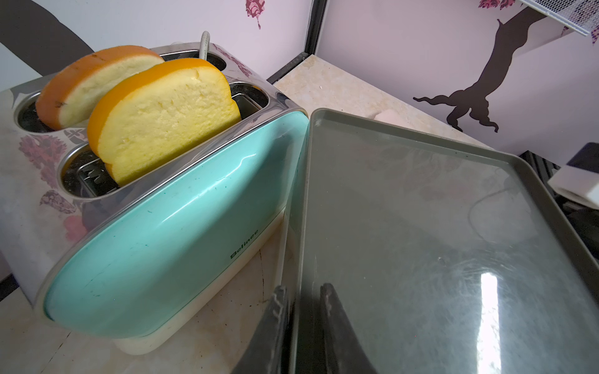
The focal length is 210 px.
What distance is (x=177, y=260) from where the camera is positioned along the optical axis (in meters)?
0.15

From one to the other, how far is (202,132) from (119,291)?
0.369ft

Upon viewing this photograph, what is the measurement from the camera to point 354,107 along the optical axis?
0.56 m

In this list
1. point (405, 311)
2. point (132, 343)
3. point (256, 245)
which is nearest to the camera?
point (405, 311)

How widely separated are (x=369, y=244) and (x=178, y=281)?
0.498 ft

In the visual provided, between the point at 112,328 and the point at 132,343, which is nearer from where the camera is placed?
the point at 112,328

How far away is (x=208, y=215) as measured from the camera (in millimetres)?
149

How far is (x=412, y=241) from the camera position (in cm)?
13.1

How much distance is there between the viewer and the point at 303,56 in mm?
682

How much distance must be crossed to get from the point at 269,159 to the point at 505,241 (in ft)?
0.60

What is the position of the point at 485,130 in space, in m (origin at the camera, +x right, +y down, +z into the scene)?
(0.577, -0.149, 0.653)

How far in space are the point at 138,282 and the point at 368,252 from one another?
14.5 centimetres

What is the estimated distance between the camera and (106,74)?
14.0cm

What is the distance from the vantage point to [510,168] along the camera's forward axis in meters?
0.19

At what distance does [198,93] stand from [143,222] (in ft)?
0.29

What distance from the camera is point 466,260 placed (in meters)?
0.13

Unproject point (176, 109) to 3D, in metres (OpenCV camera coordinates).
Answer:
(-0.087, -0.046, 0.144)

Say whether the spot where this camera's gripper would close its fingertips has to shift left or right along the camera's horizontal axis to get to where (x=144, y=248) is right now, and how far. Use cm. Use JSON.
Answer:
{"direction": "left", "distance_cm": 9.3}

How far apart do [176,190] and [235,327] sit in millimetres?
195

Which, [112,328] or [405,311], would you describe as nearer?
[405,311]

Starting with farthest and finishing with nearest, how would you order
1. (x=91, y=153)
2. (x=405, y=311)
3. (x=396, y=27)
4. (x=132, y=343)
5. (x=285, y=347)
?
(x=396, y=27)
(x=132, y=343)
(x=91, y=153)
(x=405, y=311)
(x=285, y=347)

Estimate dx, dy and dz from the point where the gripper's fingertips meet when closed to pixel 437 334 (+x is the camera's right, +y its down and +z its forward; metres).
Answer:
(0.069, 0.023, 0.010)

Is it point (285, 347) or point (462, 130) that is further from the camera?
point (462, 130)

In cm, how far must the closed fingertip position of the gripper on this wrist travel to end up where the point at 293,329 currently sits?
1.2

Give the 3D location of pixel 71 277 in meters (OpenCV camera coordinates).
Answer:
(-0.117, 0.046, 0.105)

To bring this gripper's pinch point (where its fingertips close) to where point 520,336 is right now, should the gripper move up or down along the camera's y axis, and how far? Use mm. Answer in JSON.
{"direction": "down", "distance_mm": 29}

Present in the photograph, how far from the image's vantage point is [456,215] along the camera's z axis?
0.15 m
